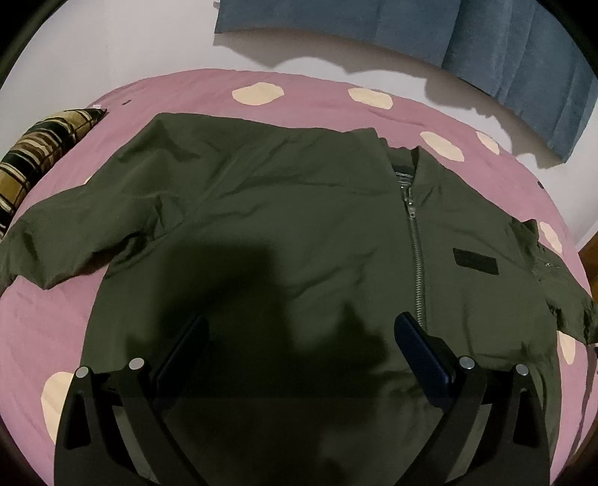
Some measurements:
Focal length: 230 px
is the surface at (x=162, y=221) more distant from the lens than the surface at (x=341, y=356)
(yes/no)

yes

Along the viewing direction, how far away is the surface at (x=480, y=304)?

Around 17.0 cm.

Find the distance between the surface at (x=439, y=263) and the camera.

It's 19.2 cm away.

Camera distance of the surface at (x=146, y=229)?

About 15.3 cm from the camera.

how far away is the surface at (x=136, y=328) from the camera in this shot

12.4 cm or so.

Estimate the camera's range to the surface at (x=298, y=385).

The surface at (x=298, y=385) sits about 12.5 cm away.

